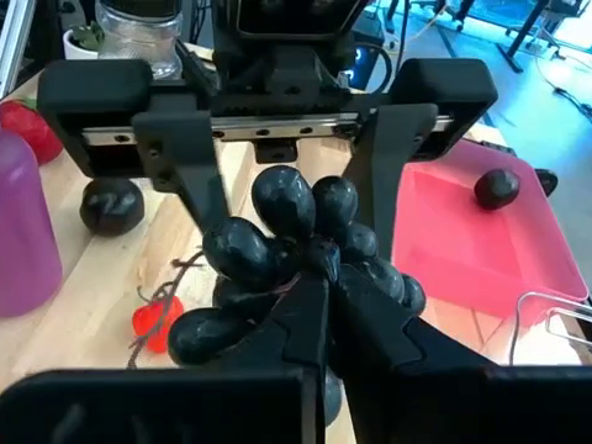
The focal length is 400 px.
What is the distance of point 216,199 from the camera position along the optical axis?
6.10 inches

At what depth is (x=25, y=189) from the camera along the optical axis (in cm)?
25.2

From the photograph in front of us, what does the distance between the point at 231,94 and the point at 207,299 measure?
0.238 meters

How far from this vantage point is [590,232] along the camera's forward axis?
2284mm

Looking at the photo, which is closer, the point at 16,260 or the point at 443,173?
the point at 16,260

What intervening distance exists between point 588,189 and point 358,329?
3254 millimetres

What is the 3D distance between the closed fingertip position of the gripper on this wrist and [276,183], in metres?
0.036

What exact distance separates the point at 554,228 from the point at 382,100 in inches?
15.32

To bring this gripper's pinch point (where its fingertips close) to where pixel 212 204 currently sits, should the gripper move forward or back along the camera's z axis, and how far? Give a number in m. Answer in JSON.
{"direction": "forward", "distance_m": 0.045}

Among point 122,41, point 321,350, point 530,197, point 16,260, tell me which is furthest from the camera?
point 530,197

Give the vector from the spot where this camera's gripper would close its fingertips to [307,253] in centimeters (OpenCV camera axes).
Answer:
(-0.8, -0.9, 0.2)

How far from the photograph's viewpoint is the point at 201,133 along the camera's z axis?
15.0 cm

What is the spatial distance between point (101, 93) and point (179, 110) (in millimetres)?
27

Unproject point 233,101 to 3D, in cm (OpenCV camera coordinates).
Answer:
(-2.6, -5.1, 17.0)

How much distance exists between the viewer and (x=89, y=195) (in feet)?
1.194

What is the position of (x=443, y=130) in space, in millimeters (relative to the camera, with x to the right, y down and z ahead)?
(74, -47, 202)

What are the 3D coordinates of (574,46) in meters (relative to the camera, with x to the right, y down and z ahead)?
(3.094, -1.956, 4.395)

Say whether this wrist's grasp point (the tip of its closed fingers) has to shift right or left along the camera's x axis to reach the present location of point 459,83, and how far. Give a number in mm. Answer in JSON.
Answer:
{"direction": "right", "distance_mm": 59}

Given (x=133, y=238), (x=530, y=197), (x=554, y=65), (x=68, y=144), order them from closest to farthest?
(x=68, y=144), (x=133, y=238), (x=530, y=197), (x=554, y=65)

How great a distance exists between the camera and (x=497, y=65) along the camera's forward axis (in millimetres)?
4063

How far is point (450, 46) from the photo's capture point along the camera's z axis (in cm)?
403.1

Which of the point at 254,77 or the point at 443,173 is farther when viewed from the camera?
the point at 443,173

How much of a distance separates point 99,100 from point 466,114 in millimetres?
155

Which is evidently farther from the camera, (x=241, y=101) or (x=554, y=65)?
(x=554, y=65)

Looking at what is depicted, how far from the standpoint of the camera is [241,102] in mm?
171

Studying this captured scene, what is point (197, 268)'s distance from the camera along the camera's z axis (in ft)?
1.269

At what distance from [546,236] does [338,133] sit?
0.405 metres
